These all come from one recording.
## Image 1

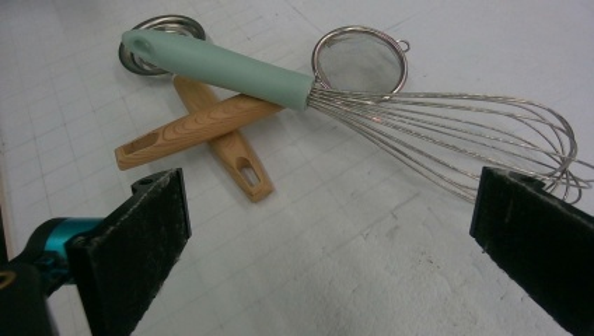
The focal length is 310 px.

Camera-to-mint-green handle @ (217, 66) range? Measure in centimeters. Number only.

18

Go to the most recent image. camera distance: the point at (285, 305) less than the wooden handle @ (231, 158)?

yes

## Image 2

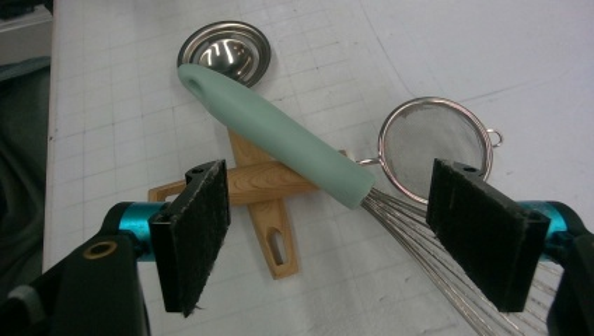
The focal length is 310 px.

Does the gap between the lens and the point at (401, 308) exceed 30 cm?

no

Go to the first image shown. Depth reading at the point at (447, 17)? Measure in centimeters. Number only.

27

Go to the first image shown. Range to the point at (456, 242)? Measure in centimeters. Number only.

18

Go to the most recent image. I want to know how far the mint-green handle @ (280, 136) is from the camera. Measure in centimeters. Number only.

16

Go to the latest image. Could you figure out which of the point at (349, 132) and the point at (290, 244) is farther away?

point at (349, 132)

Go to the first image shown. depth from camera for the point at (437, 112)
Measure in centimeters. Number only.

22

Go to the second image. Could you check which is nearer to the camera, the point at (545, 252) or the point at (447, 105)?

point at (545, 252)

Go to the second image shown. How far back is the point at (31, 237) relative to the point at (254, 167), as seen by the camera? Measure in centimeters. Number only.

14

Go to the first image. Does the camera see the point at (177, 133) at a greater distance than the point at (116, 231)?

yes

